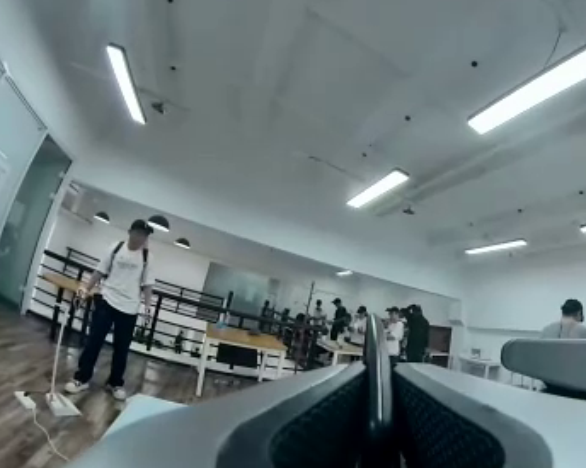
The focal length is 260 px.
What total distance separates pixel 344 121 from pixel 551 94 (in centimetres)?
238.2

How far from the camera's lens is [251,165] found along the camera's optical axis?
4.422m

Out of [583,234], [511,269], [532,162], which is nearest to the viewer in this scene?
[532,162]

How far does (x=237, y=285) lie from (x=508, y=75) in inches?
313.04

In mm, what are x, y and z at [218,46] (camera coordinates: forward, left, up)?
(2587, 934, 2027)

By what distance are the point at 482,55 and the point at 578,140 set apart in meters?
1.504

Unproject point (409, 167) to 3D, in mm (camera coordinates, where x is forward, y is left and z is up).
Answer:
(3380, -1643, 996)

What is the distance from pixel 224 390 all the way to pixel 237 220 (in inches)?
96.15

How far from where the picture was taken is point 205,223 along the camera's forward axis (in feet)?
13.382

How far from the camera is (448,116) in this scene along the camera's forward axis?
2.308 meters

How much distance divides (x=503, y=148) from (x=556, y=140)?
2.052ft

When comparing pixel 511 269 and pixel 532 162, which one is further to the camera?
pixel 511 269

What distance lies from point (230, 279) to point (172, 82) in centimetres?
576.5

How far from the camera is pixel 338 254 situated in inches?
178.72

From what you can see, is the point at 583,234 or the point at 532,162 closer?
the point at 532,162

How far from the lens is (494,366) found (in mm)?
3712

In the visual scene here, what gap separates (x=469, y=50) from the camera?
1580 mm

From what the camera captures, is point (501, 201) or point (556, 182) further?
point (501, 201)

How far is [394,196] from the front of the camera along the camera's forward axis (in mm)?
4116

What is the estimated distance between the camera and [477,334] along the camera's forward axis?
14.092ft

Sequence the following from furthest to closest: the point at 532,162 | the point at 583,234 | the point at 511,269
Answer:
the point at 511,269
the point at 583,234
the point at 532,162

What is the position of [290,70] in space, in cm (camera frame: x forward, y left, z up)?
(263.2, 11.8, 178.9)

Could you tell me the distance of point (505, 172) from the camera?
8.188ft
